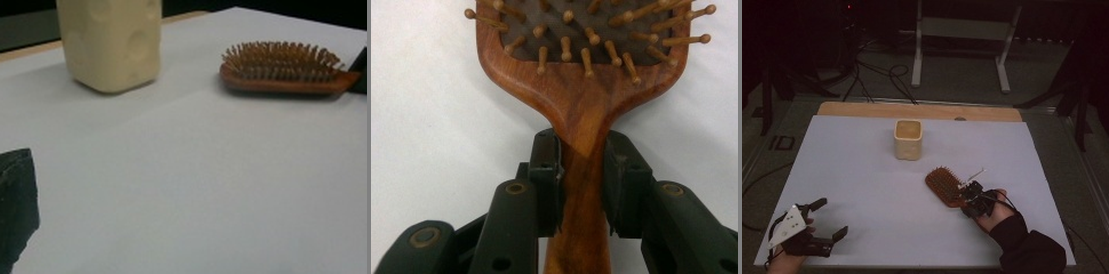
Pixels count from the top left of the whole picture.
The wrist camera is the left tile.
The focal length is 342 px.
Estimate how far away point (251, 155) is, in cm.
26.2
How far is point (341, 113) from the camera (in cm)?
32.5
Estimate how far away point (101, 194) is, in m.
0.22
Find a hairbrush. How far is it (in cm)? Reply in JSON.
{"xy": [282, 68], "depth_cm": 34.3}
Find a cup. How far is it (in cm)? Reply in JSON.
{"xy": [109, 27], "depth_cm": 30.5}
